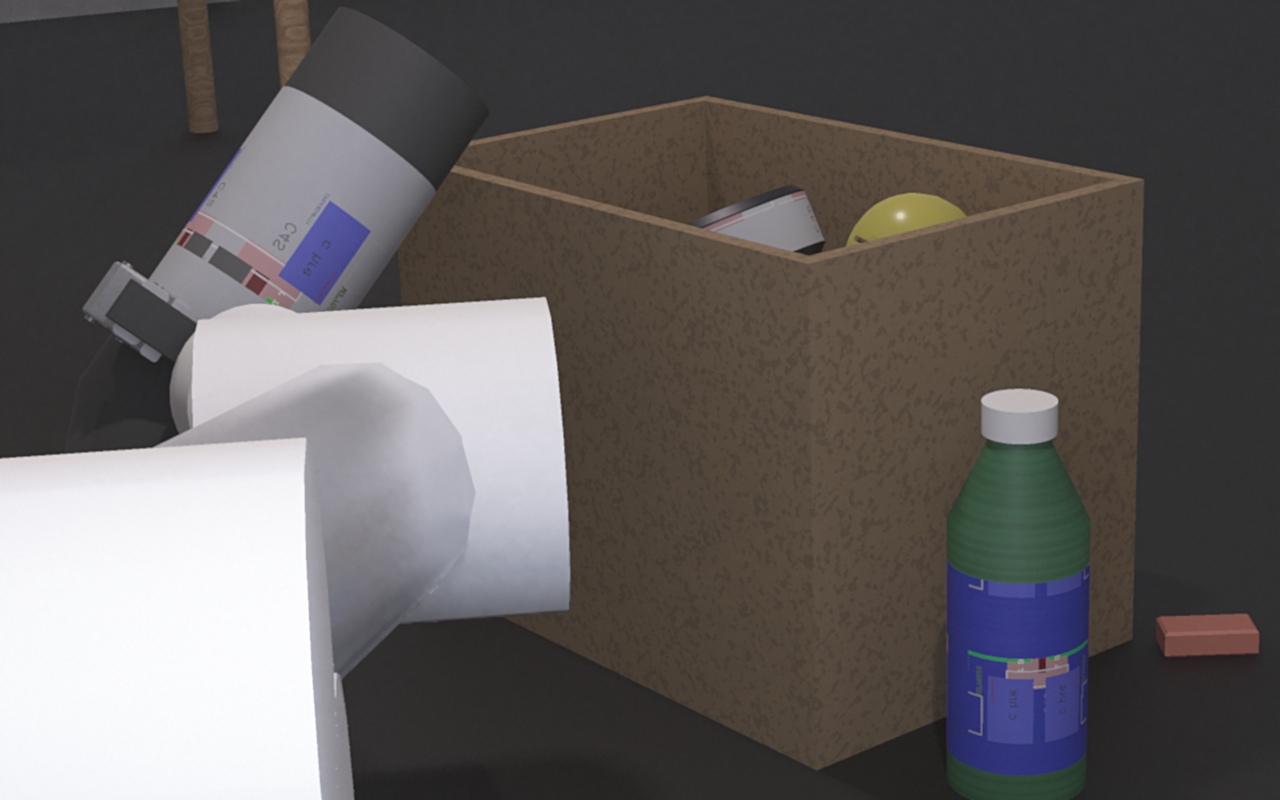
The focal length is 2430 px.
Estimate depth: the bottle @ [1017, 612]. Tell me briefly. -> From the lens, the bottle @ [1017, 612] is about 0.959m away.
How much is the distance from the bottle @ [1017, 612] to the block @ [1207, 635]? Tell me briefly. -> The segment joining the bottle @ [1017, 612] and the block @ [1207, 635] has a length of 0.193m.
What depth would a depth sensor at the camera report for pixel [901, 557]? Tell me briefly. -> Pixel [901, 557] lies at roughly 1.028m from the camera.
